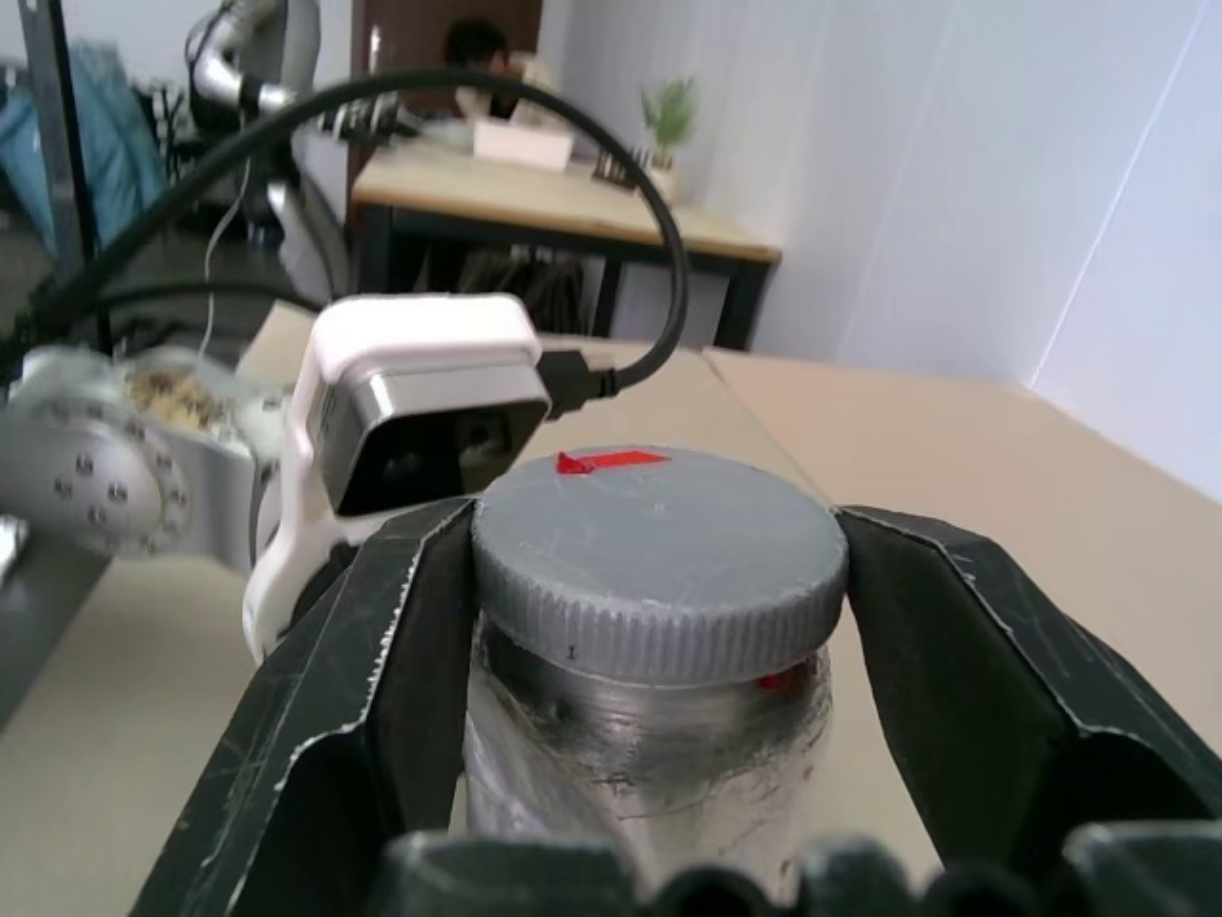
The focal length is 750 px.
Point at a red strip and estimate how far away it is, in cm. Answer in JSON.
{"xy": [613, 459], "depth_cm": 12.2}
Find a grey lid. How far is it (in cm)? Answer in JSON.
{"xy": [690, 568], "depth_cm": 8.7}
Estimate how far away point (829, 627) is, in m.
0.090
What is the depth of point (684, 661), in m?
0.080
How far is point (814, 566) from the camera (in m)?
0.089
